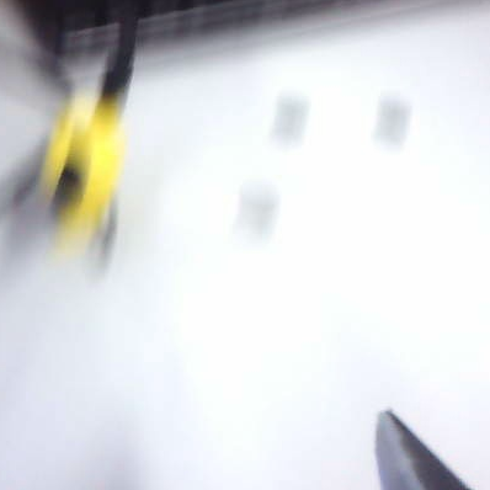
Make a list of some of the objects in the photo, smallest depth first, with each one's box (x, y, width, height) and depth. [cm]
- yellow plastic connector: [42, 97, 82, 152]; 19.7 cm
- black cable: [101, 6, 37, 100]; 20.2 cm
- small gray square: [236, 185, 43, 53]; 24.9 cm
- small gray square: [272, 94, 37, 50]; 29.6 cm
- small gray square: [374, 97, 37, 51]; 30.4 cm

